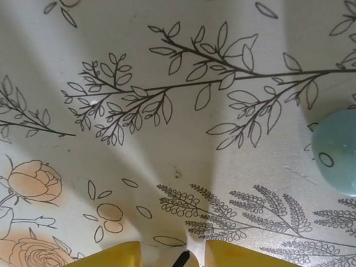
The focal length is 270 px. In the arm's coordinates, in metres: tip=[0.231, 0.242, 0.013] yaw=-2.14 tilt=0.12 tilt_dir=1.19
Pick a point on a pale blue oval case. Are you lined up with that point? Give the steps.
Pale blue oval case: at (352, 152)
Spot straight below the gripper: (174, 254)
Error right in the picture ≈ 0.042 m
Error up in the picture ≈ 0.044 m
Picture right, in the arm's axes = (cos(yaw), sin(yaw)) = (cos(-2.14), sin(-2.14)) = (-0.539, -0.842)
Picture up, in the arm's axes = (-sin(yaw), cos(yaw)) = (0.842, -0.539)
Move = error right × picture right + error up × picture up = 0.042 × (-0.539, -0.842) + 0.044 × (0.842, -0.539) = (0.014, -0.059) m
Goal = tip + move = (0.231, 0.242) + (0.014, -0.059) = (0.245, 0.183) m
Length of the move = √(0.014² + (-0.059)²) = 0.061 m
Lined up (within 0.02 m)? 0.061 ≥ 0.02, so no
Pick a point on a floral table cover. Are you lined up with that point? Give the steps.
Floral table cover: at (155, 67)
Spot straight below the gripper: (174, 254)
Error right in the picture ≈ -0.005 m
Error up in the picture ≈ 0.061 m
Picture right, in the arm's axes = (cos(yaw), sin(yaw)) = (cos(-2.14), sin(-2.14)) = (-0.539, -0.842)
Picture up, in the arm's axes = (-sin(yaw), cos(yaw)) = (0.842, -0.539)
Move = error right × picture right + error up × picture up = -0.005 × (-0.539, -0.842) + 0.061 × (0.842, -0.539) = (0.054, -0.029) m
Goal = tip + move = (0.231, 0.242) + (0.054, -0.029) = (0.285, 0.213) m
Length of the move = √(0.054² + (-0.029)²) = 0.061 m
Lined up (within 0.02 m)? 0.061 ≥ 0.02, so no
